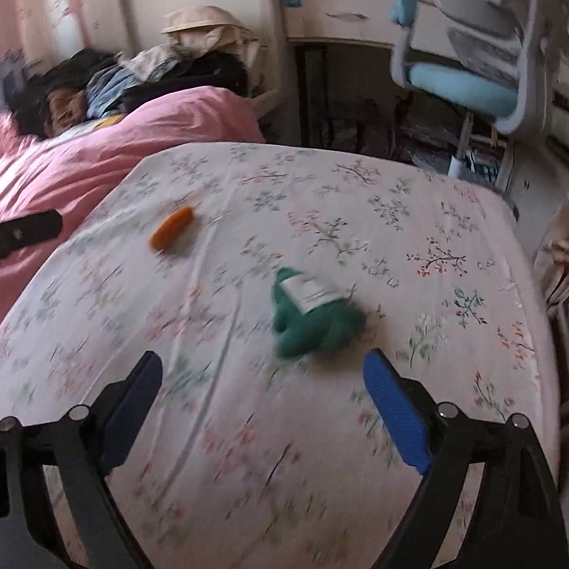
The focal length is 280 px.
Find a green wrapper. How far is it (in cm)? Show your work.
Position in the image: (310, 313)
Edges: (274, 313), (363, 311)
Size in pixels = √((363 - 274)² + (313 - 311)²) = 89 px
Physical size ≈ 5.6 cm
Distance from the camera = focal length × physical size / size in pixels = 280 × 5.6 / 89 = 17.6 cm
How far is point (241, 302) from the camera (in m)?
0.205
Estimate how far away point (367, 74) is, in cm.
102.9
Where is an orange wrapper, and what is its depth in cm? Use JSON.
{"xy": [172, 234], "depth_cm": 25.6}
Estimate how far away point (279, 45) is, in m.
0.682
